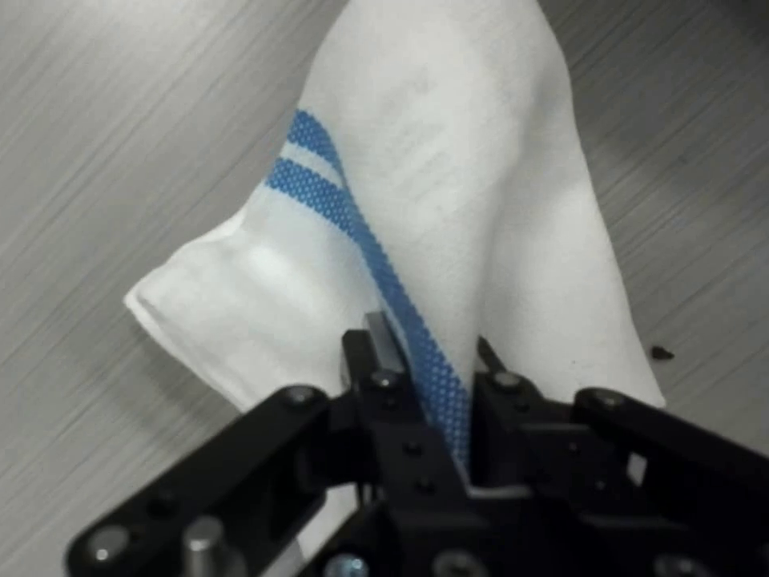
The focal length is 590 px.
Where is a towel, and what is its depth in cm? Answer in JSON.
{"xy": [418, 217], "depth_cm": 14.7}
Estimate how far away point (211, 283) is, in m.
0.192
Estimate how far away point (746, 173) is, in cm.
18.1
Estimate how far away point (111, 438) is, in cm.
22.5
